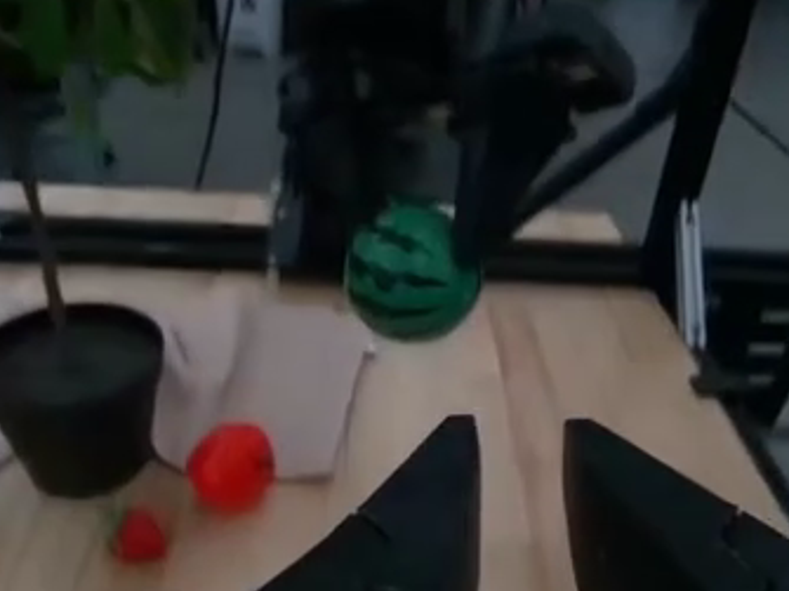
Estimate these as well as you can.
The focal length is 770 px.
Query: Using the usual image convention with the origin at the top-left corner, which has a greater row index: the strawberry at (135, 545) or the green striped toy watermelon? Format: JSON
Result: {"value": "the strawberry"}
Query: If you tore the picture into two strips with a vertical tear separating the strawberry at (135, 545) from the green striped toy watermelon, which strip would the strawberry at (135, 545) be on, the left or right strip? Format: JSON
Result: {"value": "left"}
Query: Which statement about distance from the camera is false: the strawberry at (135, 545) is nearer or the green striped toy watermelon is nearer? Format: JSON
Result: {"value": "the strawberry is nearer"}
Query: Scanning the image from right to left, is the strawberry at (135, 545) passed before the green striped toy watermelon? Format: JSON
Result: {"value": "no"}
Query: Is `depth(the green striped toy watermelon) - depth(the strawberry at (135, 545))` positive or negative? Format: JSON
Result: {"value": "negative"}
